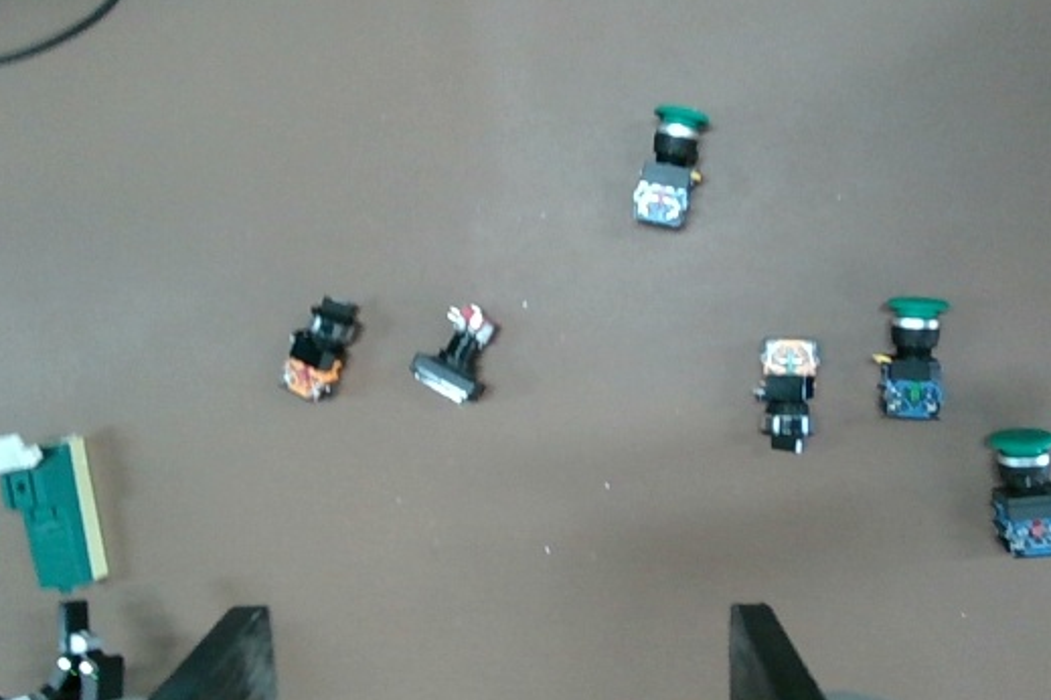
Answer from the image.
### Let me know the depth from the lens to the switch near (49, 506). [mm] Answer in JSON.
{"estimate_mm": 623}

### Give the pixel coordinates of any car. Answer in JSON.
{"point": null}

